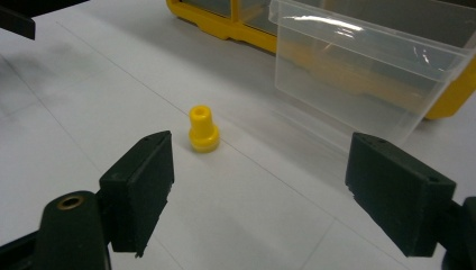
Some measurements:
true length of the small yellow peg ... 4.1 centimetres.
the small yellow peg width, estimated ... 2.4 centimetres.
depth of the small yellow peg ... 19.6 centimetres.
